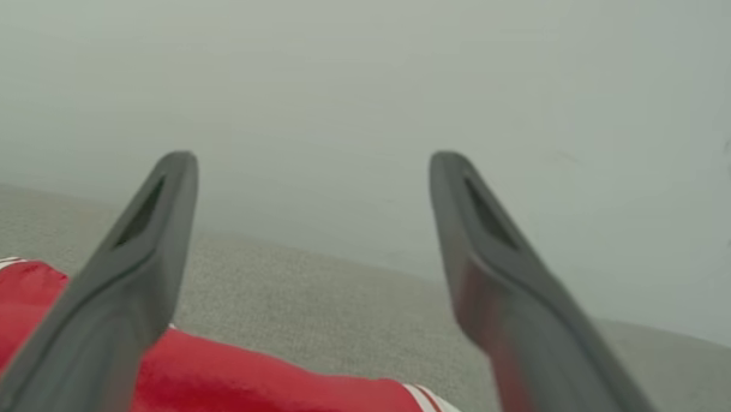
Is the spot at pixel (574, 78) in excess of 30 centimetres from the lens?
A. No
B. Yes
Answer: B
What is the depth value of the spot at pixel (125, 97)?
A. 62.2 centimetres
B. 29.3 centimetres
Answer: A
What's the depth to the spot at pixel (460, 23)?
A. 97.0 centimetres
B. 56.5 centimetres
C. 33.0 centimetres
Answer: B
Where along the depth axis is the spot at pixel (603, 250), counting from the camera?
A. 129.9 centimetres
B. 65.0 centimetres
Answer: B
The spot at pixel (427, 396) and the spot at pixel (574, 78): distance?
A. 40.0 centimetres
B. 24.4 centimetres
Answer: A
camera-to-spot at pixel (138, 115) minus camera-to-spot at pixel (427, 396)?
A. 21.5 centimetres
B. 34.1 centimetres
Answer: B
